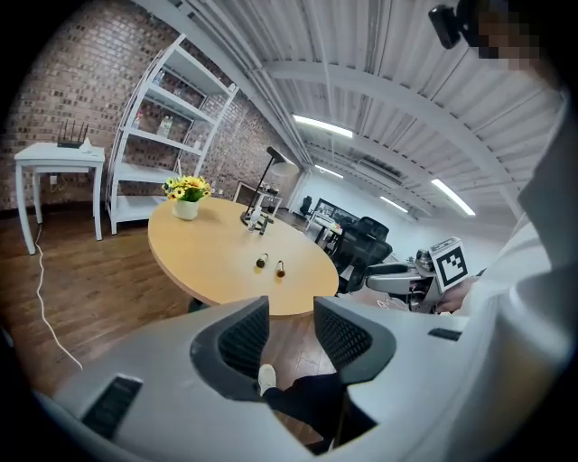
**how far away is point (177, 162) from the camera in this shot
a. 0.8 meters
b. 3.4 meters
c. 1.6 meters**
c

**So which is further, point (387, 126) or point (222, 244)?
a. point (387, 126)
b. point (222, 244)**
a

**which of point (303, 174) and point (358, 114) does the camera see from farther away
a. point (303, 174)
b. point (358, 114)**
a

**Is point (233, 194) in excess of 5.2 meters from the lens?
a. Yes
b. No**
b

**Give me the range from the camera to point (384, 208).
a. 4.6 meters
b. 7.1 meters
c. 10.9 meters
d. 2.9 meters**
a

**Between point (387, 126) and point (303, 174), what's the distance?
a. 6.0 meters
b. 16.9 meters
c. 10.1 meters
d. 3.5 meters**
d

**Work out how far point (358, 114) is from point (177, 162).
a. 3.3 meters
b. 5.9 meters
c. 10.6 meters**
a

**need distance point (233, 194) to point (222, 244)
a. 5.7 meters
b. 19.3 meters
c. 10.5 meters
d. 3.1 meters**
d

